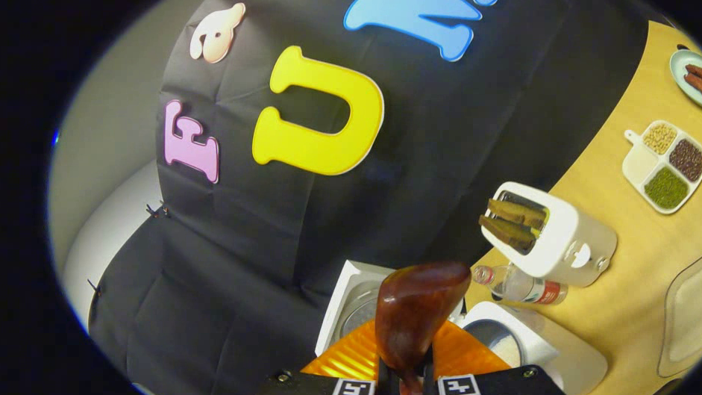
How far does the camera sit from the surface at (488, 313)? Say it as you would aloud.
twenty-nine centimetres
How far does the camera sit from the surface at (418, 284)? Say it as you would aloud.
seven centimetres
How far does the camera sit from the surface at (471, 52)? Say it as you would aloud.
thirty-seven centimetres
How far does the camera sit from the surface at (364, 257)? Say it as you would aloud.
sixty-nine centimetres
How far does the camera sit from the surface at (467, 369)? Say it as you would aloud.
six centimetres
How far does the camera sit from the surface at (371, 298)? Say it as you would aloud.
thirty-two centimetres
